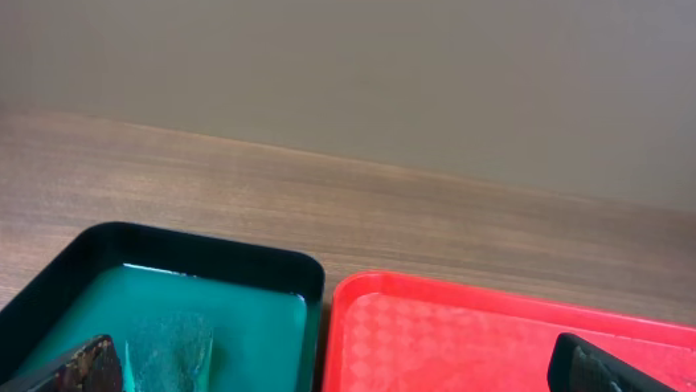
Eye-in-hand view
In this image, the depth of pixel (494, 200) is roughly 59.0 centimeters.
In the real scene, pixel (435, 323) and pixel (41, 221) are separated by 36.4 centimeters, point to point.
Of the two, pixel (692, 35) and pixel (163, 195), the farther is pixel (692, 35).
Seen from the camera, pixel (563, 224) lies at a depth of 56.8 centimeters.
